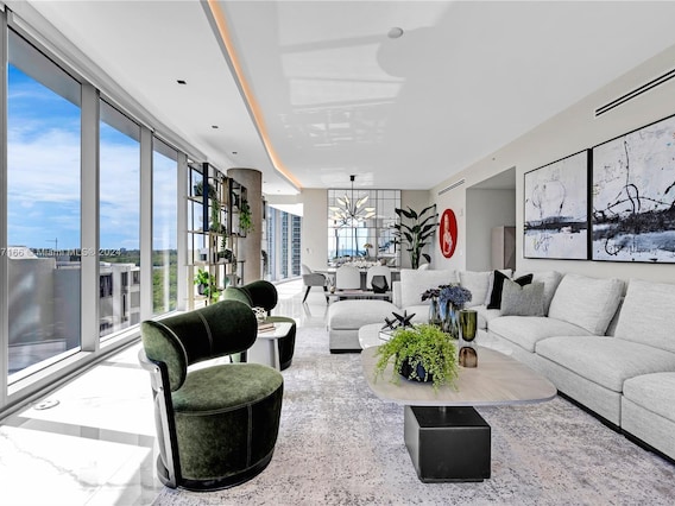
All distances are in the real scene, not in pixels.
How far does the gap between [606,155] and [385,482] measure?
143 inches

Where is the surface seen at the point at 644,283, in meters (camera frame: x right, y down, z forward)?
(2.44, 0.24, 3.06)

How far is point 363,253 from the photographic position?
10437mm

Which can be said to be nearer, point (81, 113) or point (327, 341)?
point (81, 113)

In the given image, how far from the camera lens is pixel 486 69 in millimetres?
3584

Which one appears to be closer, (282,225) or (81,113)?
(81,113)

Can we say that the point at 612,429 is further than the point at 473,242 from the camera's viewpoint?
No

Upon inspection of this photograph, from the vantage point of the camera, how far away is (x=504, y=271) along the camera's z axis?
509 cm

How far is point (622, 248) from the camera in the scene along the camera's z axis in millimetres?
3537

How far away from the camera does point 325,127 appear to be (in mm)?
5379

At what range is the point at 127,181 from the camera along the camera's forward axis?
4855 mm

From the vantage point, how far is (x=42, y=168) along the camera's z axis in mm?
3427

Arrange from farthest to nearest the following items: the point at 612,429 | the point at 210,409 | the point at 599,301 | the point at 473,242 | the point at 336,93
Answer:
1. the point at 473,242
2. the point at 336,93
3. the point at 599,301
4. the point at 612,429
5. the point at 210,409

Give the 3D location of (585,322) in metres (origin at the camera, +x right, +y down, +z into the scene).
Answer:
(2.21, 0.62, 3.44)

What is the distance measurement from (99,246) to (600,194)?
5.01 metres

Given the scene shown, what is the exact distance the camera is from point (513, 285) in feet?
13.7

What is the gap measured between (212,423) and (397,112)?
399 centimetres

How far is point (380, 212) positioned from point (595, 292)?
23.9 ft

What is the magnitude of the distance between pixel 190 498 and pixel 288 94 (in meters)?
3.71

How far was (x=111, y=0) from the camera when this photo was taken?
2641mm

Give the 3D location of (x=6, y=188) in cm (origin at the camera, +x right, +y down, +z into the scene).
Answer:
(-235, -46, 289)

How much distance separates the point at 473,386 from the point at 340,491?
85cm

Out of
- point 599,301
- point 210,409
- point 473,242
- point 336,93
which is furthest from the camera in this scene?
point 473,242
